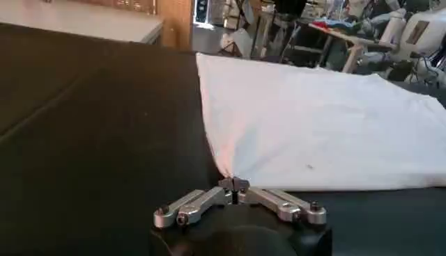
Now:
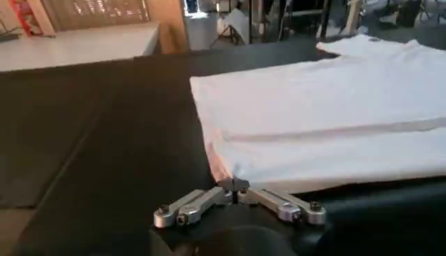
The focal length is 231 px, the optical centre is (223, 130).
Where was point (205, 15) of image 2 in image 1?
[212, 27]
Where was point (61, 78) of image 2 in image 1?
[42, 41]
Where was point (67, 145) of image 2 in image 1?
[19, 113]
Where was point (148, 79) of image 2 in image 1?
[139, 66]
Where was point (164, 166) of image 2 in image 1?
[131, 163]
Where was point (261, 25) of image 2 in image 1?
[264, 49]
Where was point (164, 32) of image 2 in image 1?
[167, 29]
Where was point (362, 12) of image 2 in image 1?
[359, 61]
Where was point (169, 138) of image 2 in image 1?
[146, 132]
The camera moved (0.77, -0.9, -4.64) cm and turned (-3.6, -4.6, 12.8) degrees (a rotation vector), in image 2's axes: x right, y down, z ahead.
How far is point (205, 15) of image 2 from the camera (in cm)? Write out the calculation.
In image 1: (212, 27)
Lens distortion: small
Without the rotation = (212, 27) rotated by (3.6, 4.6, -12.8) degrees = (206, 13)
Shift in y = 13 - 15 = -2 px, too small to triangulate
Depth by eye ≈ 570.1 cm
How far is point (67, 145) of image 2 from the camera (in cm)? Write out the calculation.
In image 1: (19, 113)
Lens distortion: small
Without the rotation = (19, 113) rotated by (3.6, 4.6, -12.8) degrees = (49, 141)
Shift in x = 49 - 67 = -18 px
Pixels from centre = 49 - 223 = -174 px
Depth = (focal length * move right - pixels from centre * move ahead) / shift = (231 * 0.77 - (-174) * (-4.64)) / (-18) = (177.87 - 807.36) / (-18) = -629.49 / (-18) = 35.0 cm
